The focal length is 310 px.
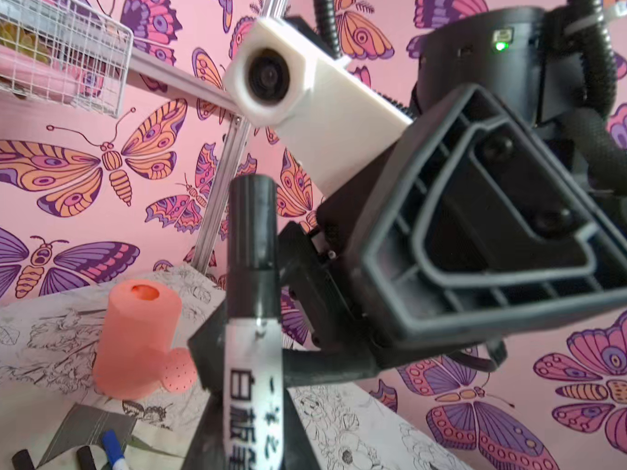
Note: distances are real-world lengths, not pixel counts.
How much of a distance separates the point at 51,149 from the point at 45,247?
0.500ft

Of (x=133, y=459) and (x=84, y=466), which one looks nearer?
(x=84, y=466)

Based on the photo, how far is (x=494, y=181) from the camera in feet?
0.325

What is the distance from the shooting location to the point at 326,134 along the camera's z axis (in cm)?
14.1

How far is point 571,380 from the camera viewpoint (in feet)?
1.844

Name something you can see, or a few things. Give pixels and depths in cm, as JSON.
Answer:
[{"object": "blue cap", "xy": [113, 440], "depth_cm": 29.9}, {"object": "pink toy watering can", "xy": [136, 341], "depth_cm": 34.2}, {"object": "white pen", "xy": [253, 389], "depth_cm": 6.6}, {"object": "black pen cap", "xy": [253, 226], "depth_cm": 7.4}]

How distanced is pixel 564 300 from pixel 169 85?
2.028ft

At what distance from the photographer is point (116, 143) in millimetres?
477

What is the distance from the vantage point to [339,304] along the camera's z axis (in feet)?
0.456

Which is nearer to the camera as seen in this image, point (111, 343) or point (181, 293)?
point (111, 343)

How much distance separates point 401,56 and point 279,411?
651 mm

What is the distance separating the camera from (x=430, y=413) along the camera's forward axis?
2.080 ft

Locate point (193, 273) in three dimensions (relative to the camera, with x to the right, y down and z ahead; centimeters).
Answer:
(-30.6, 9.2, 73.6)

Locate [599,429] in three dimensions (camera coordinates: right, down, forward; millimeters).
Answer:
(402, 263, 555)

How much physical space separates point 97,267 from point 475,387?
2.344ft

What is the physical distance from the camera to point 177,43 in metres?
0.516

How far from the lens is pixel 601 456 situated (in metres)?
0.557

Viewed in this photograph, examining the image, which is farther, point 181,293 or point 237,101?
point 181,293
